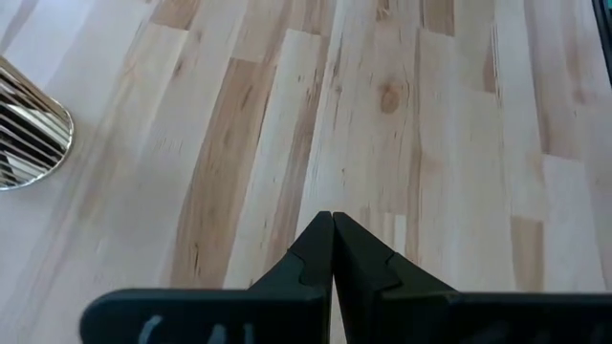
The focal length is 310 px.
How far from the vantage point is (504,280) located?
0.248 m

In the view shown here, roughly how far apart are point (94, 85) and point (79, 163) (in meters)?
0.071

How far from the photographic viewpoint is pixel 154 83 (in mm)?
266

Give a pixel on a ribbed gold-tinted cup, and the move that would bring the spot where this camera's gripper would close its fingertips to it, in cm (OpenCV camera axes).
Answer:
(28, 134), offset (-19.9, -4.7, 9.7)

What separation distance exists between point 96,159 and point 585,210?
1.386 ft

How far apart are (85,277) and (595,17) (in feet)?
1.943

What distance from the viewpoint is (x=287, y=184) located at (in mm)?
251

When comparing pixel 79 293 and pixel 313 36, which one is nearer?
pixel 79 293

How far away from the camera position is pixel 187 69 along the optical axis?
27.5 centimetres

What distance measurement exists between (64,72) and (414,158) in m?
0.308

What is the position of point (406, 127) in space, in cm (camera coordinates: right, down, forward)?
(9.1, -4.4, 28.5)

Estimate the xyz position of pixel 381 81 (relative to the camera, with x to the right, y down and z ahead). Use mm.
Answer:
(70, -91, 299)

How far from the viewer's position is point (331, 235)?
8.4 centimetres

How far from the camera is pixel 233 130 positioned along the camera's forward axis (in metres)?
0.261

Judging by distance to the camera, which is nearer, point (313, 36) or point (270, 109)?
point (270, 109)

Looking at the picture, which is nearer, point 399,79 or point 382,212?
point 382,212

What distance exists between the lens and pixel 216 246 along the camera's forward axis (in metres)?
0.228

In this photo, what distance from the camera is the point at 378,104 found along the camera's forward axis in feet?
0.949
